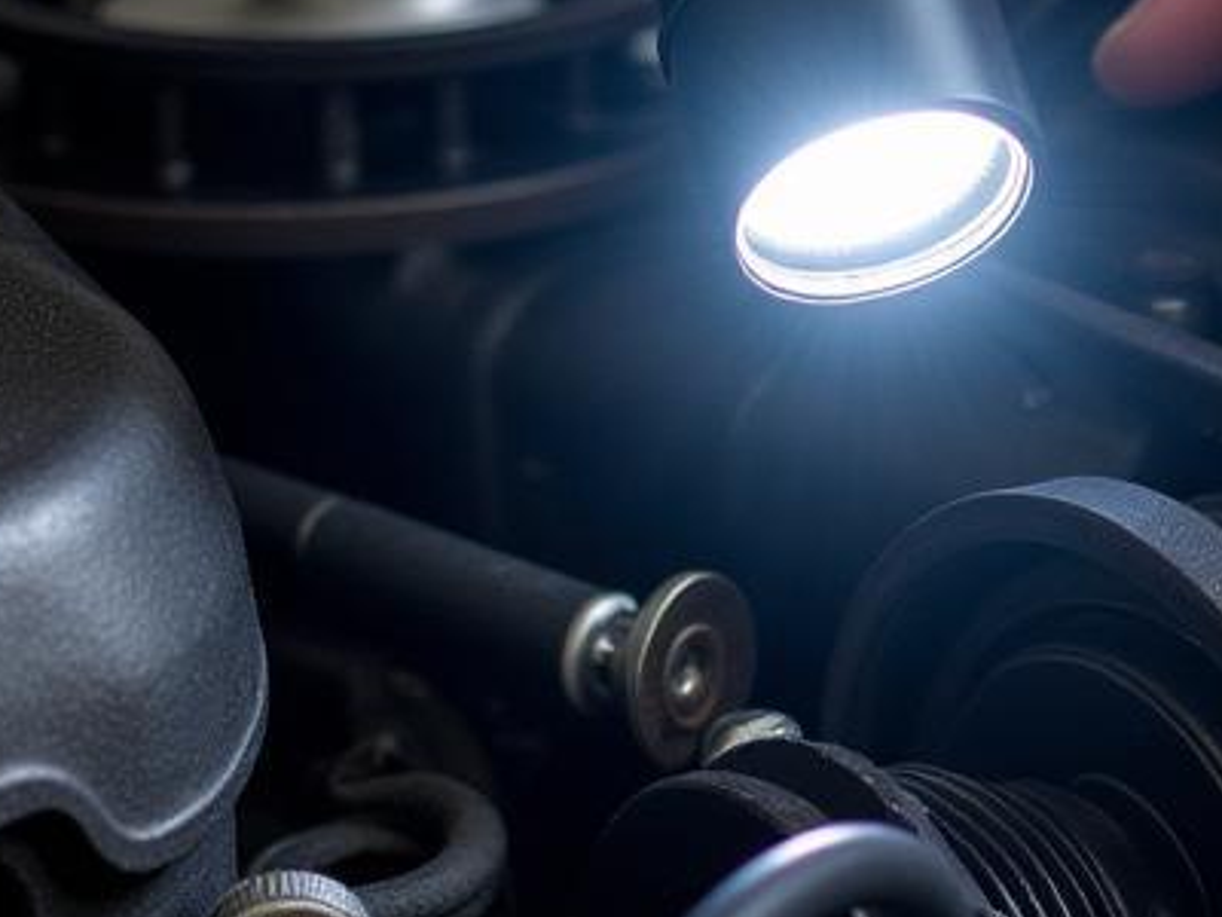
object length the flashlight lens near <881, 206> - 3.1 cm
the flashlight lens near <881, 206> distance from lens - 62.8 cm
